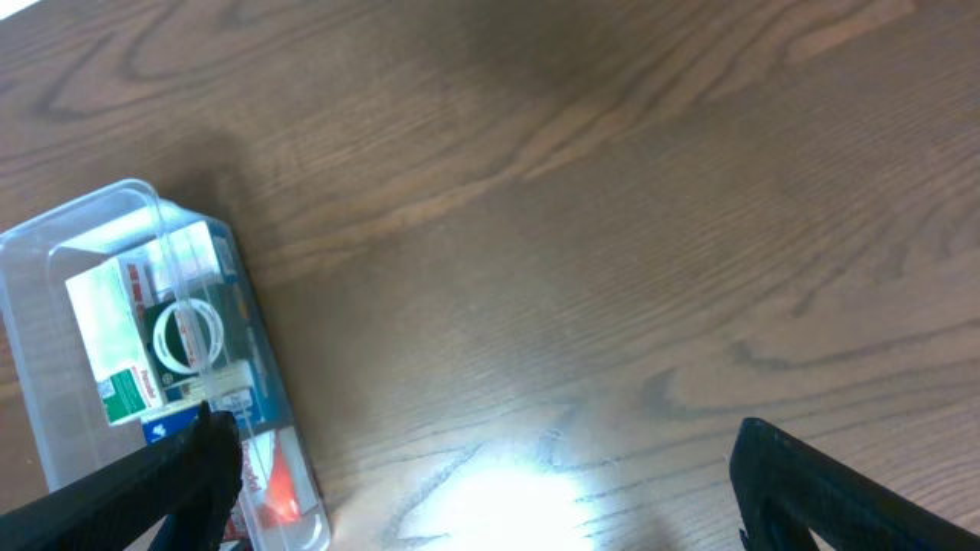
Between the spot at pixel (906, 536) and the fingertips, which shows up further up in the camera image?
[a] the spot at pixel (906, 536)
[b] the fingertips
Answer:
[b] the fingertips
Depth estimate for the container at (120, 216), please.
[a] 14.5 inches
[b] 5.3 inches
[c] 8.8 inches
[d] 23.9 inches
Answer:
[a] 14.5 inches
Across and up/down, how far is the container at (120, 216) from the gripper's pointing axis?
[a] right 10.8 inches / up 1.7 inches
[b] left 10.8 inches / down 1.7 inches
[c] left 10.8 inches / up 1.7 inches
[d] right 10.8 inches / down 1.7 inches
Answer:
[b] left 10.8 inches / down 1.7 inches
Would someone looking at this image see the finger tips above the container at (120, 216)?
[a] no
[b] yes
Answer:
[a] no
